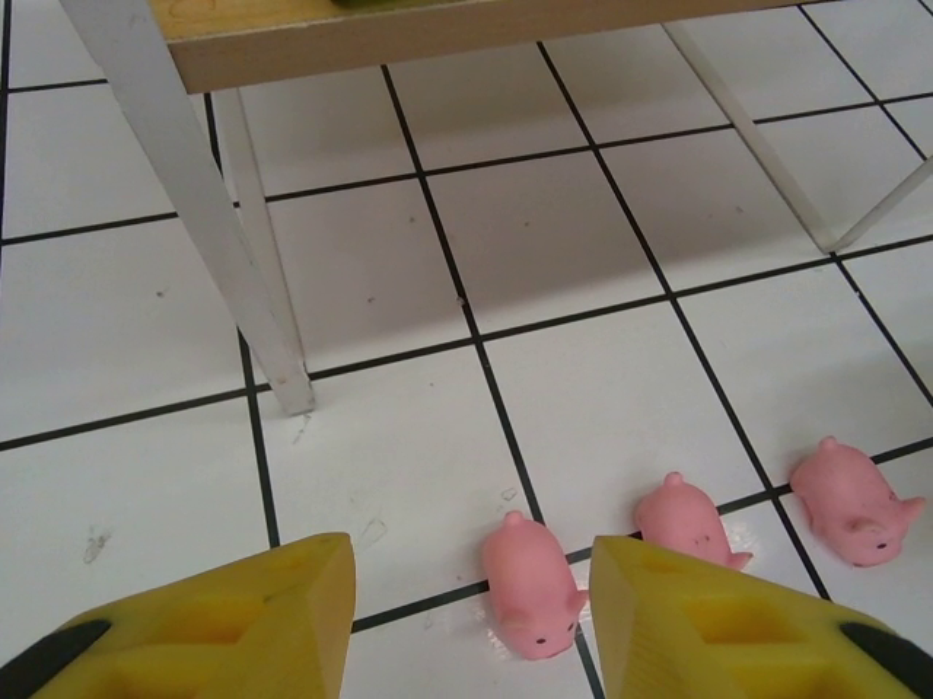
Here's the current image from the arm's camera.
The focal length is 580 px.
my fingertips and the pink pig toy near column 860, row 517: how far apart? A rough figure will do. Reply in plain English.
Answer: From the fingertips, the distance to the pink pig toy near column 860, row 517 comes to 8in.
Which way, and how far, should the hand shift sideways to be centered on the white shelf leg near column 118, row 29? A rough figure will do. Reply in plain English.
Answer: The sideways correction needed to align the end effector with the white shelf leg near column 118, row 29 is 2in to the left.
What up/down adjustment of the end effector, in its own frame, centers it on the white shelf leg near column 118, row 29? A rough figure will do. Reply in plain English.
Answer: From the hand camera's perspective, the white shelf leg near column 118, row 29 is offset from the gripper centerline by 3in up.
